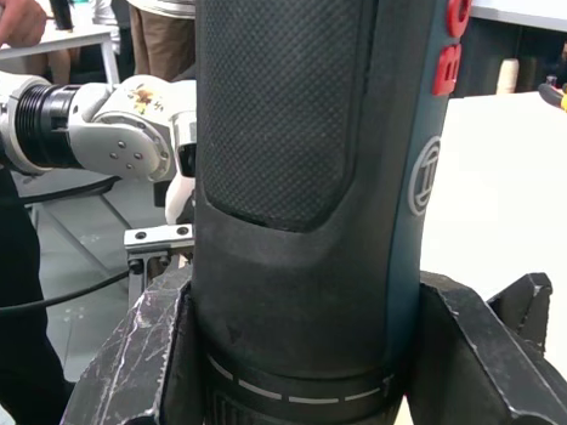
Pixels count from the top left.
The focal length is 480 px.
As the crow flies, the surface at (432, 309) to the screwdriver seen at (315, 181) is 3.2 cm.
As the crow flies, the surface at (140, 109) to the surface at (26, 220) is 51.5 cm.
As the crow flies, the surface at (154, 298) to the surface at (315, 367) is 2.8 cm.
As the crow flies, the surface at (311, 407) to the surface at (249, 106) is 4.6 cm.
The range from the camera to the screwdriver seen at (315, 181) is 6.2 cm.
